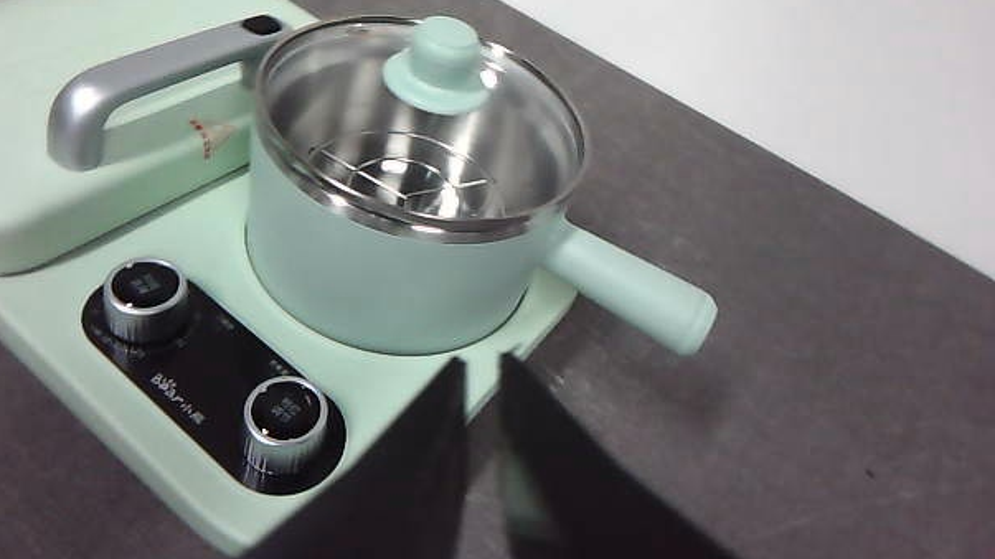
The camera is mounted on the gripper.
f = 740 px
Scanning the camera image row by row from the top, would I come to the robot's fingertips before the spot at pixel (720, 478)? yes
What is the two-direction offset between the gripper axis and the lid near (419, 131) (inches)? 1.3 in to the left and 1.5 in down
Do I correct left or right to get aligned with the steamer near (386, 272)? left
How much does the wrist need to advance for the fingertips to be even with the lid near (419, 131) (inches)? 11.3 in
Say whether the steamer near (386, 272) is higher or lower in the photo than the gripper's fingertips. higher
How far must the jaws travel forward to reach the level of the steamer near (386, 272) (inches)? 7.1 in
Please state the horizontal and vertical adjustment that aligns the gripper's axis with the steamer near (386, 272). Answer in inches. 1.6 in to the left and 2.8 in down
